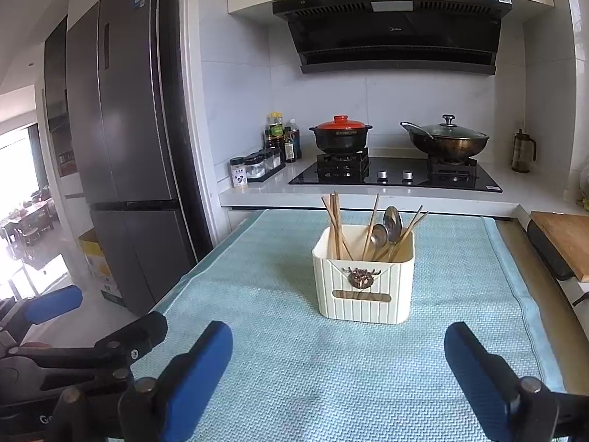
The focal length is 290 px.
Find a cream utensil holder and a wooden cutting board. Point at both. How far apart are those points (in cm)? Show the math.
Cream utensil holder: at (371, 292), depth ≈ 46.7 cm
Wooden cutting board: at (584, 244), depth ≈ 50.3 cm
Difference in the image plane ≈ 52.3 cm
Depth difference = 50.3 - 46.7 = 3.6 cm
Straight-line distance = √(difference in the image plane² + depth difference²) = √(52.3² + 3.6²) = 52.4 cm
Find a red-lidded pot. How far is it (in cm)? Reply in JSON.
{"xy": [342, 134], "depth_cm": 106.5}
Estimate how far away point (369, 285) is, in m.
0.456
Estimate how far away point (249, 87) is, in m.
1.144
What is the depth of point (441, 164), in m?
1.029
